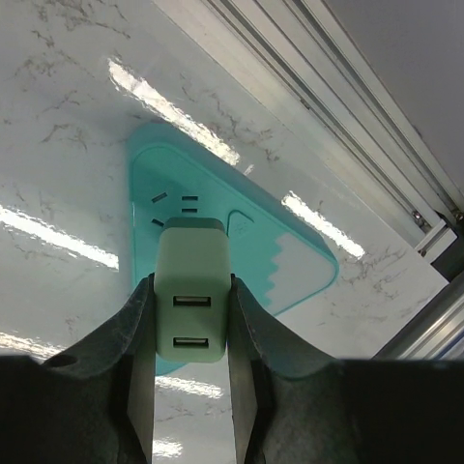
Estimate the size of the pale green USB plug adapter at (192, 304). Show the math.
Actual size ≈ 5.6 cm
Opposite edges: (192, 217), (192, 362)
Size in the image = 362 − 217 = 145 px
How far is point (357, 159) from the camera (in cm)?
26.9
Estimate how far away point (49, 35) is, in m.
0.156
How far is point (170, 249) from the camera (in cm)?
13.7
